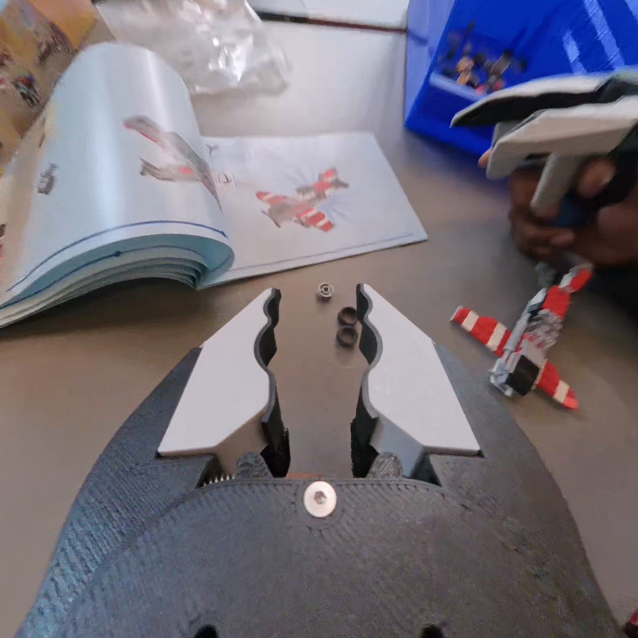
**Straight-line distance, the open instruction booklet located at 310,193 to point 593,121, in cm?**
Close to 17.3 cm.

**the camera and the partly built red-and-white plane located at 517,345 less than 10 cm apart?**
no

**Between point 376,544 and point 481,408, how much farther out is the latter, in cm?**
Something like 2.7 cm.

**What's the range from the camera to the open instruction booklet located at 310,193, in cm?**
22.4 cm, roughly.

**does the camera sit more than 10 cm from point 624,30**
yes

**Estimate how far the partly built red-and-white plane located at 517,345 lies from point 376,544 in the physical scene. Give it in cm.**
Looks like 21.1 cm.

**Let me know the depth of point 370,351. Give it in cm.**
Maybe 10.5 cm.

